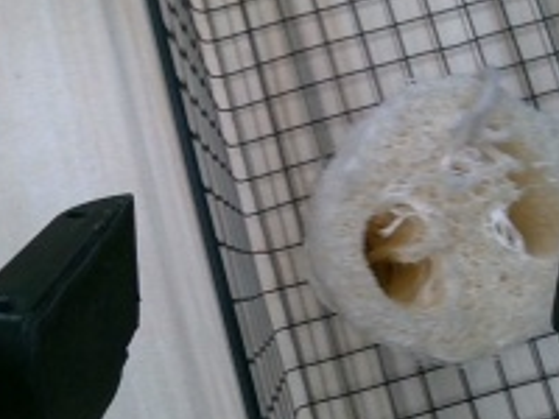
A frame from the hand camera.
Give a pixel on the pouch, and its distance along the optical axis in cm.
No pouch in view, so I can't say.
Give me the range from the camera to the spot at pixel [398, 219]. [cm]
The camera is 13.2cm from the spot at pixel [398, 219].
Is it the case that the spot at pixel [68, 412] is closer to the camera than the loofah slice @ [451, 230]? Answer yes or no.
Yes.
